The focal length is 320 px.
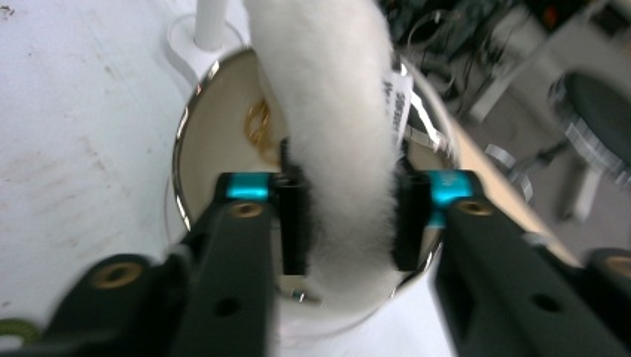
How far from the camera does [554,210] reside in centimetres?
144.0

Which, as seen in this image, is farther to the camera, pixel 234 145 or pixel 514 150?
pixel 514 150

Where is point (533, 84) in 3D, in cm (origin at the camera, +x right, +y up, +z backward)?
(117.9, 50.8, -173.3)

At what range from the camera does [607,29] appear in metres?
1.59

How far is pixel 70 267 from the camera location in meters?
0.17

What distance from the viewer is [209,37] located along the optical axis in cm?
23.5

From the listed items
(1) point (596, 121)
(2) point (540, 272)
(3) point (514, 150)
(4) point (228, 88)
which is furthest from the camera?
(3) point (514, 150)

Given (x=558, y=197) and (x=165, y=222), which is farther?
(x=558, y=197)

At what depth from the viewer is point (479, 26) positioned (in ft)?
4.52

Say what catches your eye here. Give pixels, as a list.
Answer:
- fluffy white band [340, 148]

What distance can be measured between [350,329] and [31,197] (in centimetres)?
19.5

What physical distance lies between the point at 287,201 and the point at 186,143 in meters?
0.08

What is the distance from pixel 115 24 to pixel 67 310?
259 mm

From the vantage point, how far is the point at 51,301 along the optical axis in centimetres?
15.6

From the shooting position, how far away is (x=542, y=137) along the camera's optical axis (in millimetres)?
1603

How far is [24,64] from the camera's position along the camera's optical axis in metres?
0.20

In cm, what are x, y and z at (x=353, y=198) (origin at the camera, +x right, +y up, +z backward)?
(1.1, -0.6, -9.6)

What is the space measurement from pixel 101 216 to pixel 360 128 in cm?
16.2
